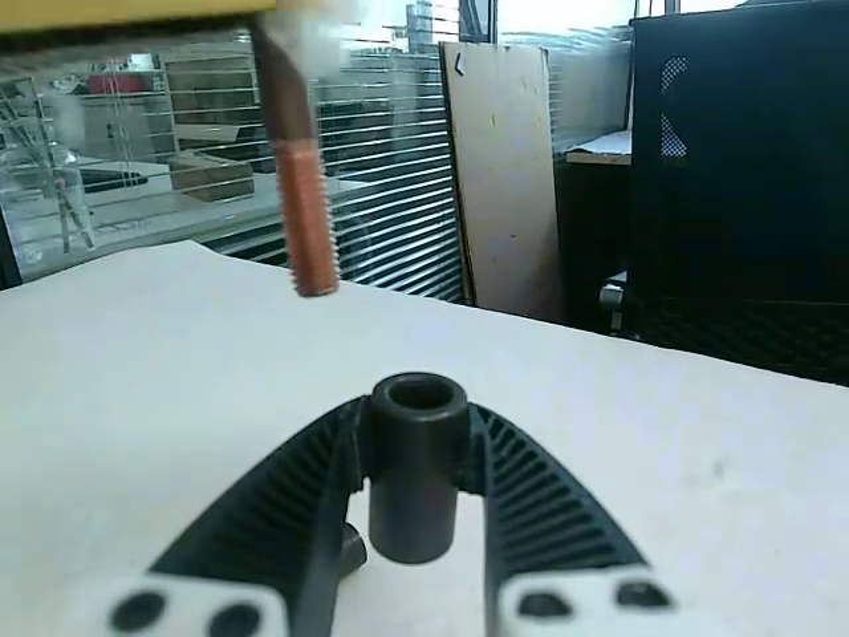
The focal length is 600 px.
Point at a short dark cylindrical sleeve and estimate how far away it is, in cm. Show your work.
Position in the image: (415, 477)
Opposite edges: (419, 373), (419, 563)
Size in the image = 563 - 373 = 190 px
Real size ≈ 4.1 cm
Depth = focal length * real size / size in the image = 600 * 4.1 / 190 = 12.9 cm
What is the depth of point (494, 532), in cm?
9.0
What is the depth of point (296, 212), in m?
0.107
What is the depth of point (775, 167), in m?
0.637
